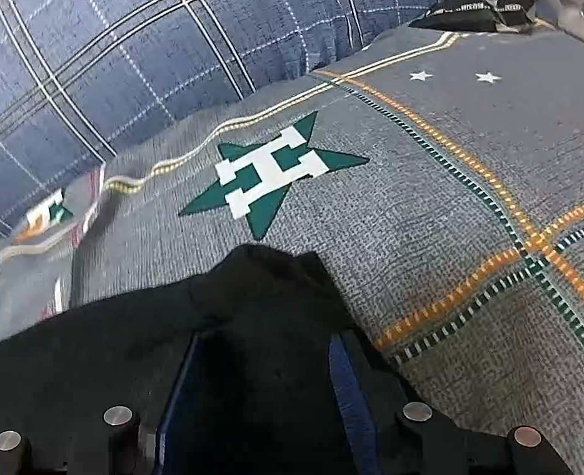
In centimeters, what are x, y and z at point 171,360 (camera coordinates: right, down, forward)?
(-3.5, 3.6, 10.4)

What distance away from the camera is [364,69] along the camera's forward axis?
0.277 metres

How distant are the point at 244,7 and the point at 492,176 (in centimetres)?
27.5

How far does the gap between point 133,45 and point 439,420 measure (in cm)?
35.3

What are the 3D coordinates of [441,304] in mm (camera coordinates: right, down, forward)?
(55, 24, 132)

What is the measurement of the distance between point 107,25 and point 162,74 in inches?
2.86

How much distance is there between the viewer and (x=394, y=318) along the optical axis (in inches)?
5.27

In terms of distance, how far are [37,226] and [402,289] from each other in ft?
1.085

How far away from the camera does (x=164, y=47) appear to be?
30.5 centimetres

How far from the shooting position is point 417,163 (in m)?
0.183

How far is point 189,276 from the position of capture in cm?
17.0

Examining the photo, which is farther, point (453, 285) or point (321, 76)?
point (321, 76)

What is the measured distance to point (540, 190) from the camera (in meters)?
0.150

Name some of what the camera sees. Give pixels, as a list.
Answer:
- pants (35,393)

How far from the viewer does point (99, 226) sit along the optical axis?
0.234m

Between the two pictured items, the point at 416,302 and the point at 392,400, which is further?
the point at 416,302

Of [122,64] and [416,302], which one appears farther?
[122,64]

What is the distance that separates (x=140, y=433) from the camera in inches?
2.81
